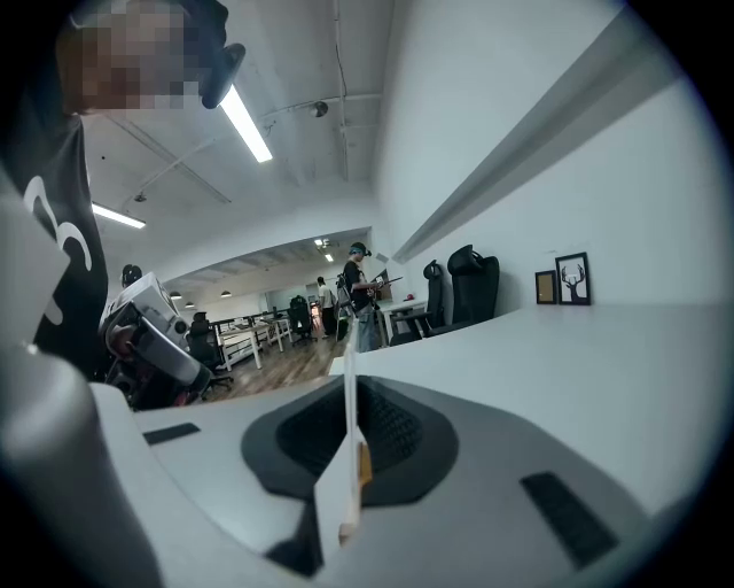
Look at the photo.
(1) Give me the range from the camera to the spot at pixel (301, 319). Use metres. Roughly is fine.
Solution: 4.2
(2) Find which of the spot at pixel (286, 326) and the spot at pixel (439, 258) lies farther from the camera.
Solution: spot at pixel (286, 326)
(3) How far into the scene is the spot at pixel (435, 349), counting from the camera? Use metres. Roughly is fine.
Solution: 0.5
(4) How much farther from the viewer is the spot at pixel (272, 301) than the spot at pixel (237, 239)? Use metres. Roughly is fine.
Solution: 1.5
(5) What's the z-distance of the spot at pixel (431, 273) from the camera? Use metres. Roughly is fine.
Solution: 1.5
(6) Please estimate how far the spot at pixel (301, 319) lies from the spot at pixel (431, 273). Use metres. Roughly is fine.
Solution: 3.5
